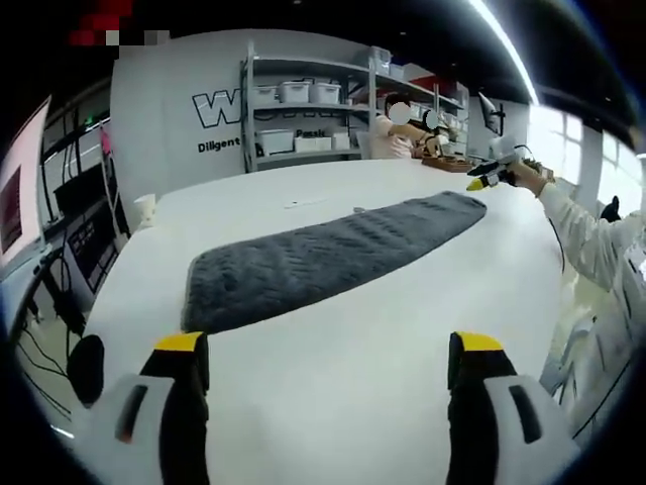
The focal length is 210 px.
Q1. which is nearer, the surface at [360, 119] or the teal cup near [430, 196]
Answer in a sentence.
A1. I'd need a view that shows the teal cup, and this one doesn't.

